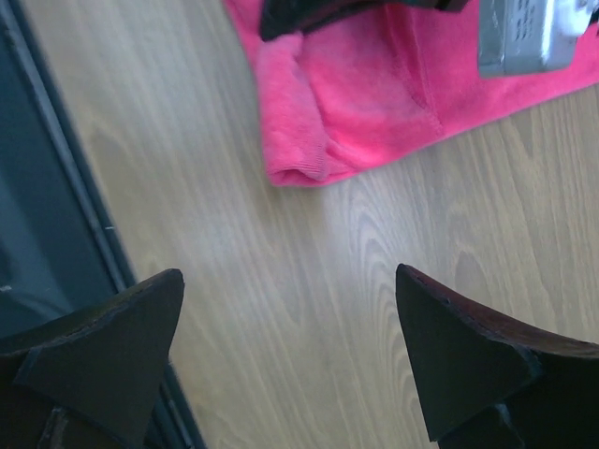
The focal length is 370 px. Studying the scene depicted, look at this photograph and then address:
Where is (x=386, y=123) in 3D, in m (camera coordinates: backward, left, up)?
(-0.254, -0.058, 0.072)

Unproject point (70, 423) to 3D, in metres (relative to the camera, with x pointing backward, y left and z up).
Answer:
(-0.076, 0.048, -0.041)

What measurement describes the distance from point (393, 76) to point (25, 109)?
10.33 inches

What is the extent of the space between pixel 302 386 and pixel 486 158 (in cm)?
23.8

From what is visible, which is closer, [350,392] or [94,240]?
[94,240]

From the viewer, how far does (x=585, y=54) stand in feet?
0.854

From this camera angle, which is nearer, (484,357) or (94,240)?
(484,357)

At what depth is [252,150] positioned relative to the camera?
0.898 ft

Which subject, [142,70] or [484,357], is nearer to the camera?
[484,357]

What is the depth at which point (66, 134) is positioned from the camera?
0.267 m

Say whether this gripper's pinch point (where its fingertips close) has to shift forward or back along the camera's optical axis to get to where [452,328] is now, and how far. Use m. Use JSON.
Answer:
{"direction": "back", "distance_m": 0.056}

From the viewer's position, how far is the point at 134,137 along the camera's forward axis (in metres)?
0.269

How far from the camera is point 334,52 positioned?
0.818ft

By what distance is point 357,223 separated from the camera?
0.944 ft

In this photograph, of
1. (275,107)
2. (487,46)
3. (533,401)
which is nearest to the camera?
(533,401)

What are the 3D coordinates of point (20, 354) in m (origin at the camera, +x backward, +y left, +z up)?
(-0.065, 0.050, -0.023)

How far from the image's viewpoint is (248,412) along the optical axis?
32.1 centimetres

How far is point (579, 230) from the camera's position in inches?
11.56

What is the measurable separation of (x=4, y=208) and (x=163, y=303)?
9.29 inches

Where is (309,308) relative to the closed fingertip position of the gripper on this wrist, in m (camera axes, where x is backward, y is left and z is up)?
(-0.152, -0.012, -0.047)

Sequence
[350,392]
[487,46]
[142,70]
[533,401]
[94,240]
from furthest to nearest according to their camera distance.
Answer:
[350,392] > [94,240] > [142,70] > [487,46] > [533,401]

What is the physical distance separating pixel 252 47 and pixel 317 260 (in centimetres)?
16.1

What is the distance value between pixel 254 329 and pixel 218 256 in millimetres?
68

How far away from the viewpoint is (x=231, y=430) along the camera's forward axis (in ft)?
1.062

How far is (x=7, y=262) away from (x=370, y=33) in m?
0.319

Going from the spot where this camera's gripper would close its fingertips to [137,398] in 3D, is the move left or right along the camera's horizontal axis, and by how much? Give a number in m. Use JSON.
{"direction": "left", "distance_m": 0.042}

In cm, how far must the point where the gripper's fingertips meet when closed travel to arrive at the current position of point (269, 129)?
10.1
